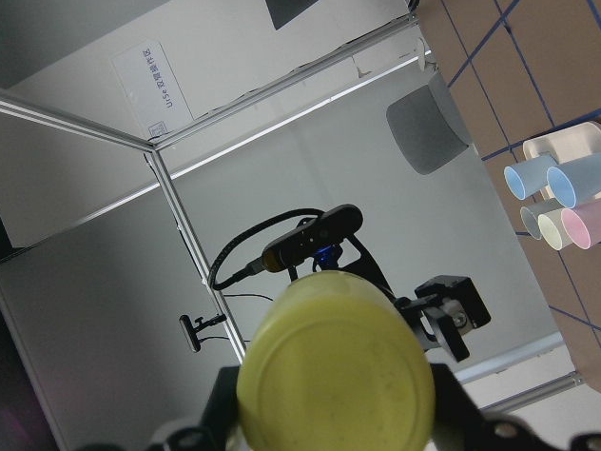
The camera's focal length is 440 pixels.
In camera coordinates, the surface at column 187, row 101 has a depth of 2.60 metres.
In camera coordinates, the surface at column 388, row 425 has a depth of 0.14 metres.
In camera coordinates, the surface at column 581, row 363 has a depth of 1.24 metres.
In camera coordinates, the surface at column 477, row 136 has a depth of 1.26 metres.
